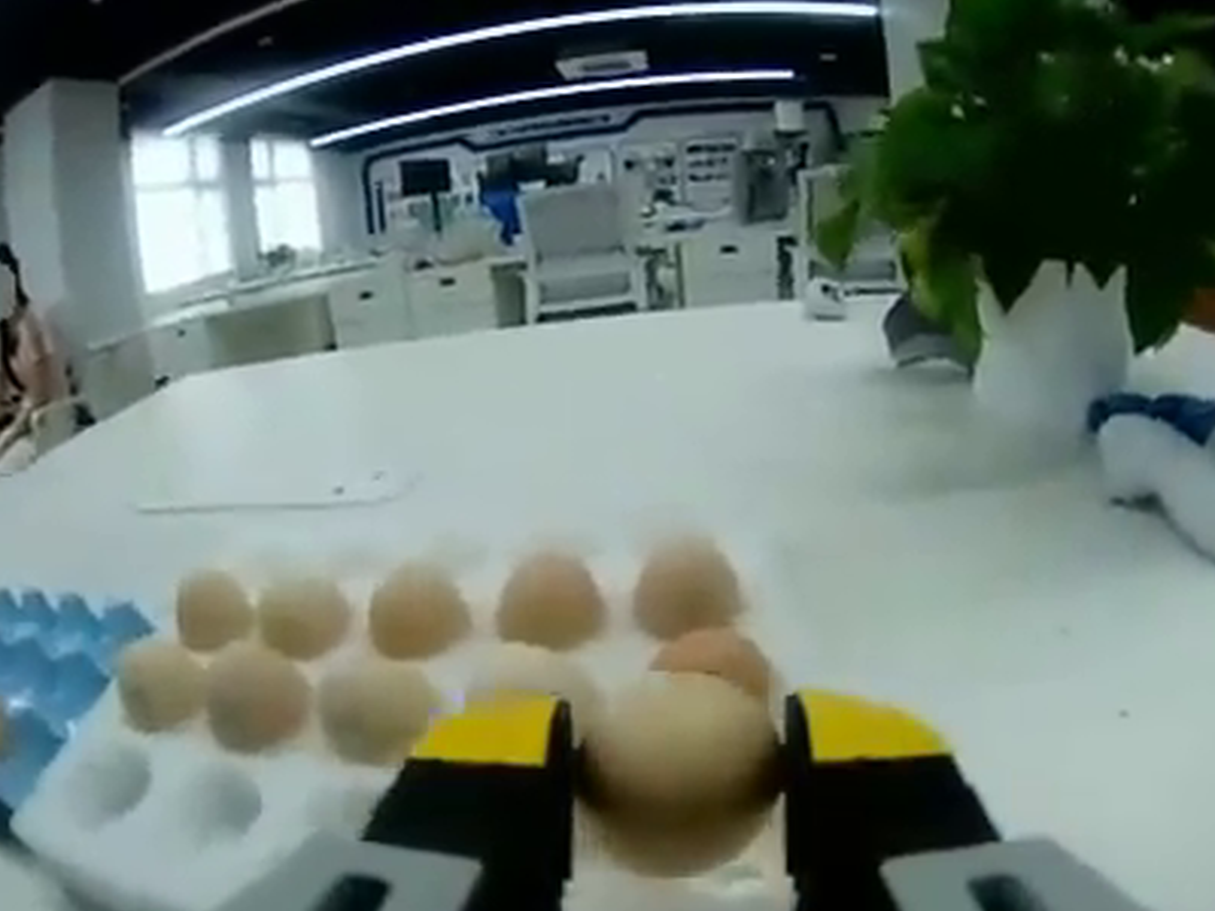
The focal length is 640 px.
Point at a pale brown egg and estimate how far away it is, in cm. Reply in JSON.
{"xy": [687, 584], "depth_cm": 21.7}
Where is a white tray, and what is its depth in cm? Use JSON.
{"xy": [201, 803], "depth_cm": 12.7}
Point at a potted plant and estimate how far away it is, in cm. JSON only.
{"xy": [1073, 174], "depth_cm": 30.2}
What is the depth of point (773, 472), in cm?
40.9
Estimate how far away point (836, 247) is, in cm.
57.3
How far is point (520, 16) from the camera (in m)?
4.197
